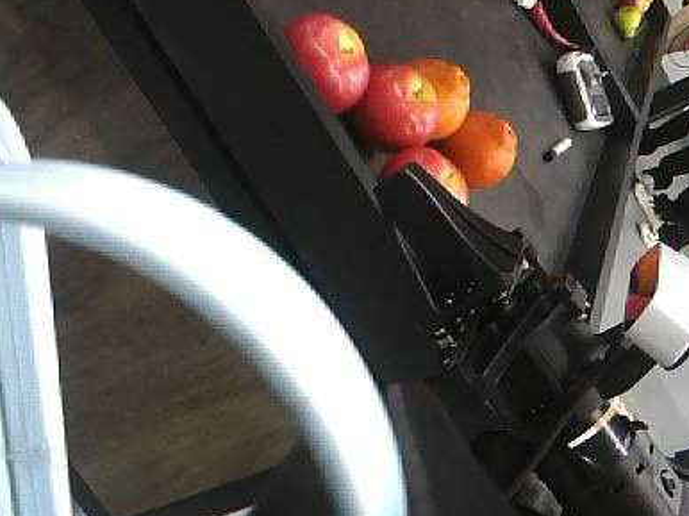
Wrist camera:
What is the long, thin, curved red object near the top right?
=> It looks like a red chili pepper
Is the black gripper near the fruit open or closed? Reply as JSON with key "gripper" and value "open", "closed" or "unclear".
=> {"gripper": "closed"}
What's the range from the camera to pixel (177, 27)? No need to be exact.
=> 75cm.
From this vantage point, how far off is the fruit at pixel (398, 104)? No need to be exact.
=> 92cm.
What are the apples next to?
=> Two oranges
